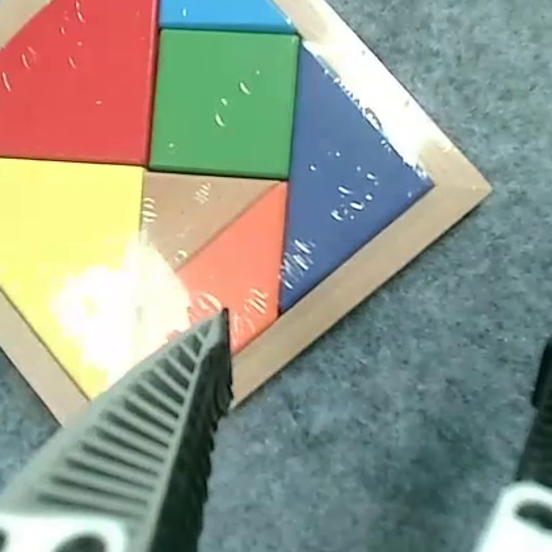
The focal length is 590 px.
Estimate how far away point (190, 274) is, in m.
0.194
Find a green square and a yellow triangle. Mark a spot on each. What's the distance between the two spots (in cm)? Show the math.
Green square: at (224, 97), depth ≈ 19.2 cm
Yellow triangle: at (50, 228), depth ≈ 19.7 cm
Gap across the image ≈ 7.2 cm
Depth gap = 19.7 - 19.2 = 0.5 cm
Total distance = √(gap across the image² + depth gap²) = √(7.2² + 0.5²) = 7.2 cm
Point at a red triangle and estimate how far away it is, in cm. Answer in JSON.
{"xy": [64, 91], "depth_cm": 19.8}
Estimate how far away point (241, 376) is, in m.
0.193
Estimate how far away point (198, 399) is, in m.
0.102
